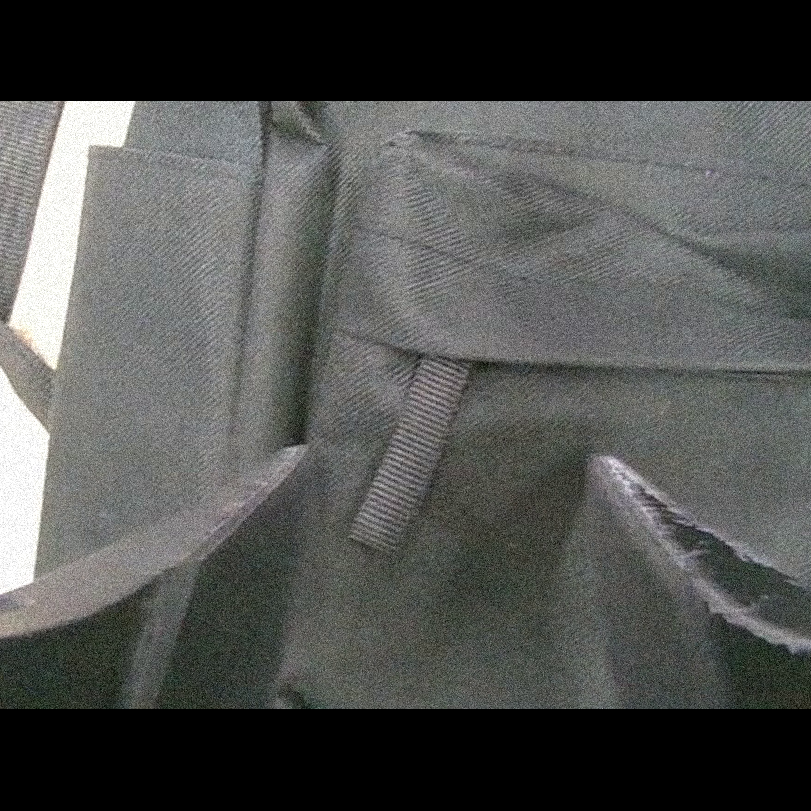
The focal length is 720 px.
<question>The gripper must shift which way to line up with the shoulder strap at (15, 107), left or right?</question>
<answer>left</answer>
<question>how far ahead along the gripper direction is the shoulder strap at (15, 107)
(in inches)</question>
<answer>4.0 inches</answer>
